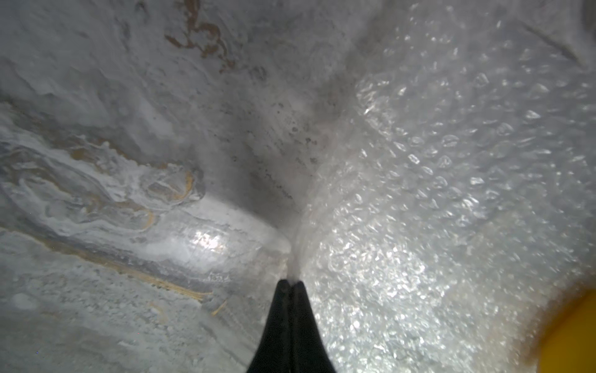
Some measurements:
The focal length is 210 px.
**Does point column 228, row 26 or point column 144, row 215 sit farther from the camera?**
Point column 144, row 215 is deeper.

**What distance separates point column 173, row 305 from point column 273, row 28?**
Just about 14.4cm.

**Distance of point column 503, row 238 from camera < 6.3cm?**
no

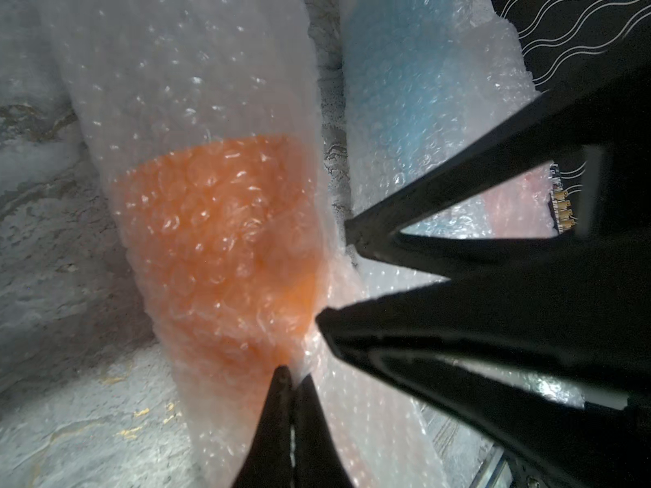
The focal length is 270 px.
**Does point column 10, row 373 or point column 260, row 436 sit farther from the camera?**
Point column 10, row 373 is deeper.

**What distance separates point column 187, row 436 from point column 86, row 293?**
Just about 9.1cm.

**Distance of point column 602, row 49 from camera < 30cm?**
no

